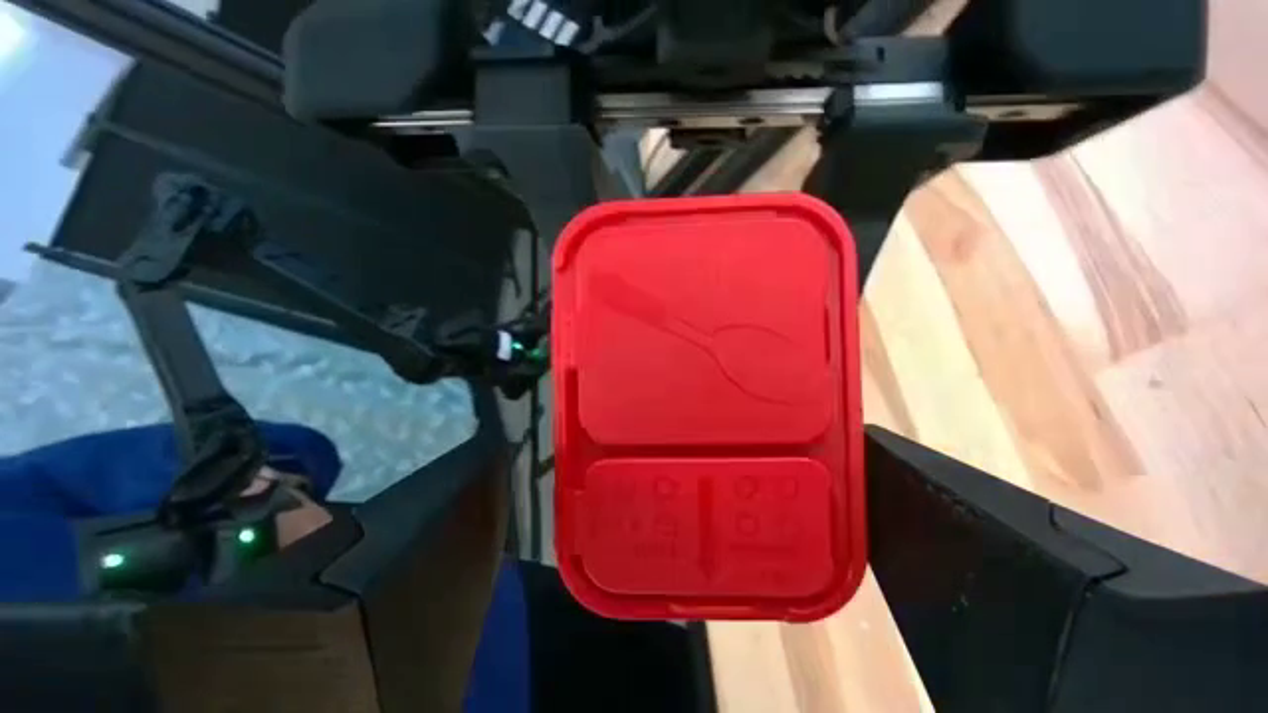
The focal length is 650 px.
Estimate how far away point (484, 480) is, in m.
0.090
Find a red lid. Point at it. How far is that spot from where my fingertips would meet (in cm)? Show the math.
Where the fingertips would meet: at (693, 462), depth ≈ 10.9 cm
Red lid: at (710, 527), depth ≈ 9.4 cm
Ahead = object depth − fingertip depth = 9.4 − 10.9 = -1.5 cm
Right of the fingertips ≈ 0.1 cm
Down from the fingertips ≈ 0.7 cm
Total distance = √(ahead² + right² + down²) = √((-1.5)² + 0.1² + 0.7²) = 1.7 cm
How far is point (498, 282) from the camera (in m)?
3.218
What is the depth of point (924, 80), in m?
0.140
